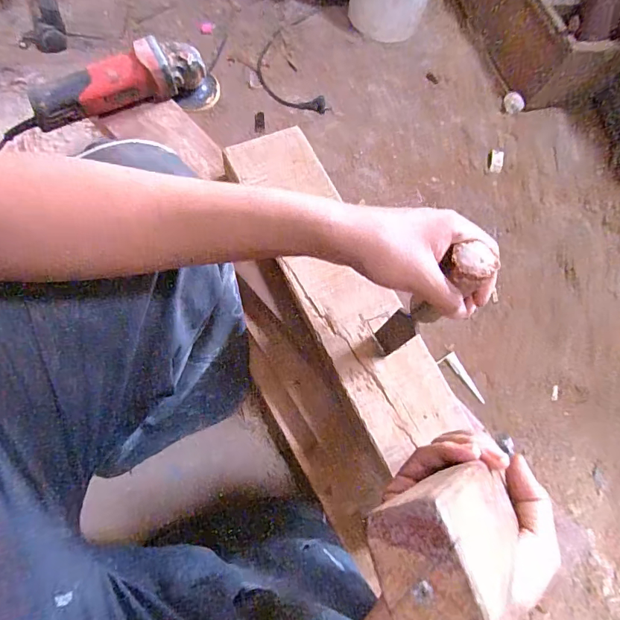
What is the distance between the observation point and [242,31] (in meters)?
0.976

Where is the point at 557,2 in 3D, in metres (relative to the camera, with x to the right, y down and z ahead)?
(0.503, -0.624, 0.866)

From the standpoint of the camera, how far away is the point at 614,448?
2.462 ft

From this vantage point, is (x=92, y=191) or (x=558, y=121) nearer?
(x=92, y=191)

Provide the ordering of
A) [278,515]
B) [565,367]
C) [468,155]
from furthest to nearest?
1. [468,155]
2. [565,367]
3. [278,515]

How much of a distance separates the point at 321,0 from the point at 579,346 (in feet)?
3.250

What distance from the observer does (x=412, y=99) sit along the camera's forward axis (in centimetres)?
93.8

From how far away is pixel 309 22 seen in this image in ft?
3.234

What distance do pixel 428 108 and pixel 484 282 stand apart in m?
0.759

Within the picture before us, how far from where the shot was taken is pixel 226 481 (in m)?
0.681

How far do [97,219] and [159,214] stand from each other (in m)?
0.039

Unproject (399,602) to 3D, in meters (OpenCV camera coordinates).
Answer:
(0.029, 0.096, 0.141)

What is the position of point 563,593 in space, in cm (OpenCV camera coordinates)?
(39.9, 44.6, 67.7)

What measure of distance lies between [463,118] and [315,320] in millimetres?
660

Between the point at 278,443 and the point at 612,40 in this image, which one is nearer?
the point at 278,443

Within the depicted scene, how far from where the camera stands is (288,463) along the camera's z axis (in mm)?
690

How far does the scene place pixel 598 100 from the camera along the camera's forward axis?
2.958 feet

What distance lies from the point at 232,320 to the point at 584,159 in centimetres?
85.1

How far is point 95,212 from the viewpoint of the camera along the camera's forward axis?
0.272m

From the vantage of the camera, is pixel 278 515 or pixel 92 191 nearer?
pixel 92 191

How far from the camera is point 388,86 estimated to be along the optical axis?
93.9 centimetres

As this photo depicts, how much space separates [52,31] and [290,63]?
0.533m

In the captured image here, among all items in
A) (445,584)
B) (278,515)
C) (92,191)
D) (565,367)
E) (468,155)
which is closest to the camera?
(445,584)
